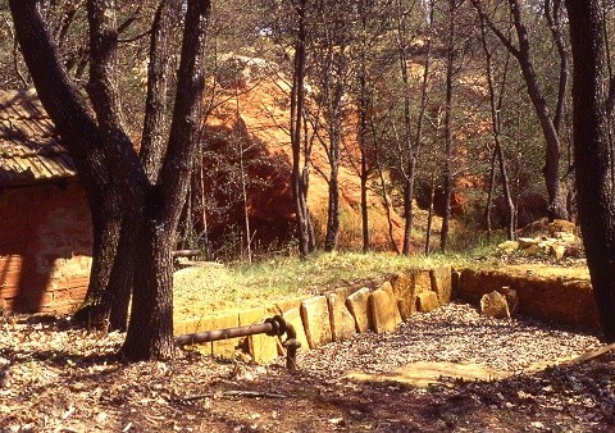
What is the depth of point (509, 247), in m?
14.609
